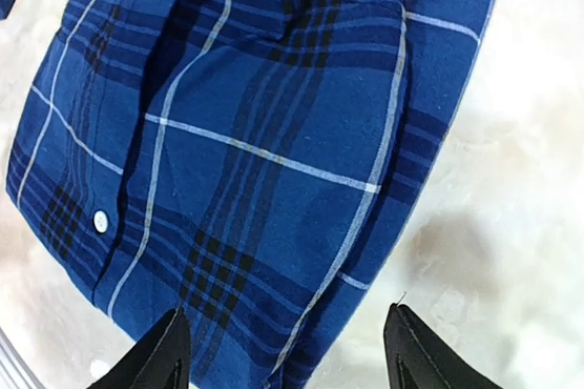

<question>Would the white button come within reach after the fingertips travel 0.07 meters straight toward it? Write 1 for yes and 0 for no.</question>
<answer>0</answer>
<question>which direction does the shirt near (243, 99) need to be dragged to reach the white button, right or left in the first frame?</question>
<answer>left</answer>
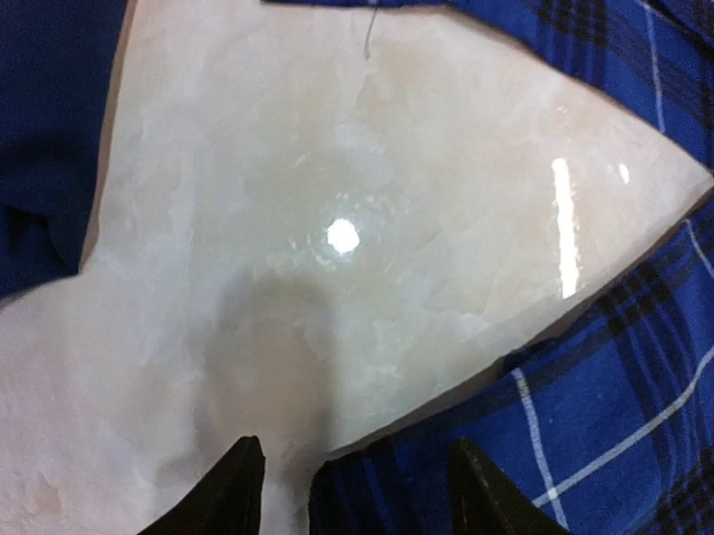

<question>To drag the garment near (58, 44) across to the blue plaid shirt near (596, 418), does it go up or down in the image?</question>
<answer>down</answer>
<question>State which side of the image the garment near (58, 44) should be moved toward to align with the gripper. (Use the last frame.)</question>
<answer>right</answer>
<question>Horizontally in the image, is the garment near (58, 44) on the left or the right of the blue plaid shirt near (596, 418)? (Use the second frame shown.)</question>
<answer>left</answer>
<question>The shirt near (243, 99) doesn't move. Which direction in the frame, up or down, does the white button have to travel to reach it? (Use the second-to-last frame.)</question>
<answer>up</answer>
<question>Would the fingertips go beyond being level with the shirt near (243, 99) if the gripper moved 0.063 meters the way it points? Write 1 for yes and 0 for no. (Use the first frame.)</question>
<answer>0</answer>
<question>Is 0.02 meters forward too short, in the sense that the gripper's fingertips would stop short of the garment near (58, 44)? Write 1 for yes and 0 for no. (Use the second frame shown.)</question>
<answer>1</answer>
